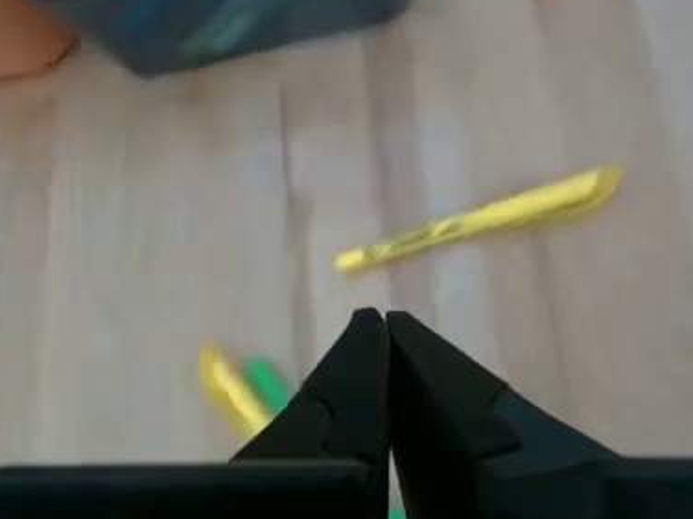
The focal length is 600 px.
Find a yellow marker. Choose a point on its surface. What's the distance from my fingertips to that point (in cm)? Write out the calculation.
Where the fingertips would meet: pixel (377, 333), depth: about 11.0 cm
Yellow marker: pixel (572, 196), depth: about 26.7 cm
Forward = object depth - fingertip depth = 26.7 - 11.0 = 15.7 cm
Right of the fingertips: about 10.2 cm
Down from the fingertips: about -3.4 cm
Total distance = sqrt(forward^2 + right^2 + down^2) = sqrt(15.7^2 + 10.2^2 + (-3.4)^2) = 19.0 cm
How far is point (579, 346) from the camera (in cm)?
25.4
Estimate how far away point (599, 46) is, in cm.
29.1
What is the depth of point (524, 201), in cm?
27.2
